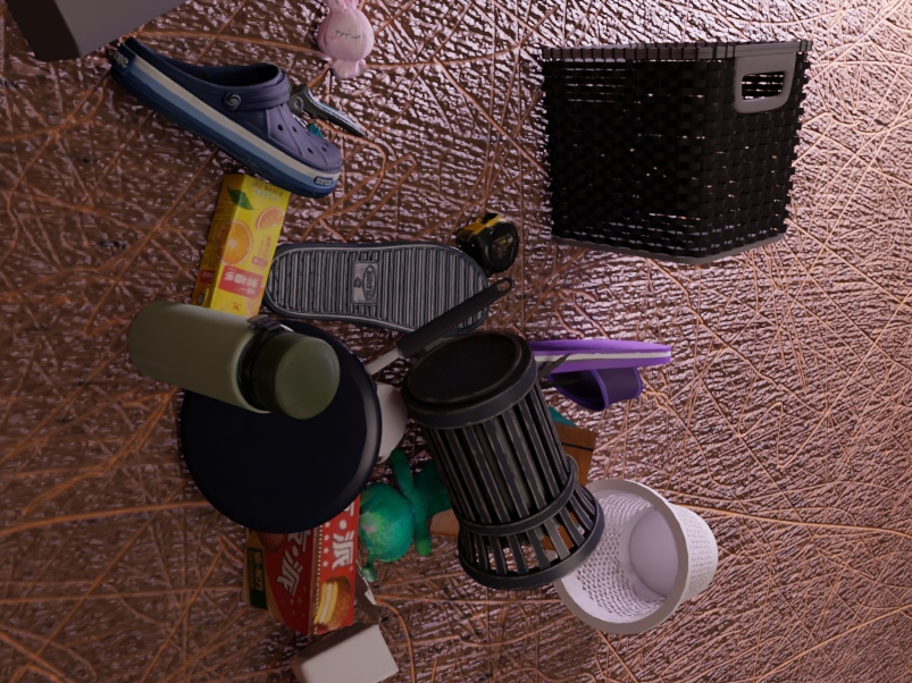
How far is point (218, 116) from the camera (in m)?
0.901
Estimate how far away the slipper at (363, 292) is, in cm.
110.4
